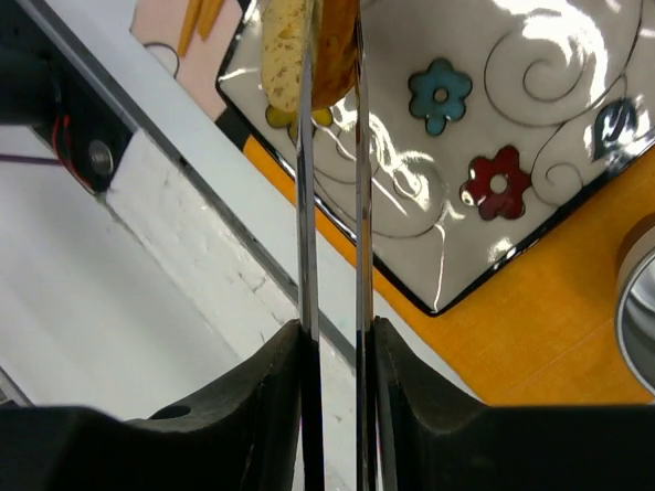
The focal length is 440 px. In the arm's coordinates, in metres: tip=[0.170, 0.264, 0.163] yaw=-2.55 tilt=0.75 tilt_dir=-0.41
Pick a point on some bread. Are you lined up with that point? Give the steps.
Bread: at (278, 27)
Going straight down, the gripper lands at: (441, 252)
Offset right in the image ~ -0.048 m
Offset up in the image ~ 0.108 m
Image right, in the arm's axes = (cos(yaw), sin(yaw)) = (cos(-2.55), sin(-2.55)) = (-0.830, -0.558)
Image up, in the arm's axes = (-sin(yaw), cos(yaw)) = (0.558, -0.830)
Move = offset right * image right + offset up * image up = -0.048 * (-0.830, -0.558) + 0.108 * (0.558, -0.830) = (0.100, -0.063) m
Target = tip + move = (0.170, 0.264) + (0.100, -0.063) = (0.270, 0.201) m
Distance to move = sqrt(0.100**2 + (-0.063)**2) = 0.118 m
Lined up (within 0.02 m)? 0.118 >= 0.02, so no
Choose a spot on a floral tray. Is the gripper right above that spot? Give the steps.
Floral tray: at (511, 105)
Going straight down, the gripper lands at: (441, 252)
Offset right in the image ~ 0.034 m
Offset up in the image ~ 0.079 m
Image right, in the arm's axes = (cos(yaw), sin(yaw)) = (cos(-2.55), sin(-2.55)) = (-0.830, -0.558)
Image up, in the arm's axes = (-sin(yaw), cos(yaw)) = (0.558, -0.830)
Move = offset right * image right + offset up * image up = 0.034 * (-0.830, -0.558) + 0.079 * (0.558, -0.830) = (0.016, -0.085) m
Target = tip + move = (0.170, 0.264) + (0.016, -0.085) = (0.186, 0.179) m
Distance to move = sqrt(0.016**2 + (-0.085)**2) = 0.086 m
Lined up (within 0.02 m)? 0.086 >= 0.02, so no
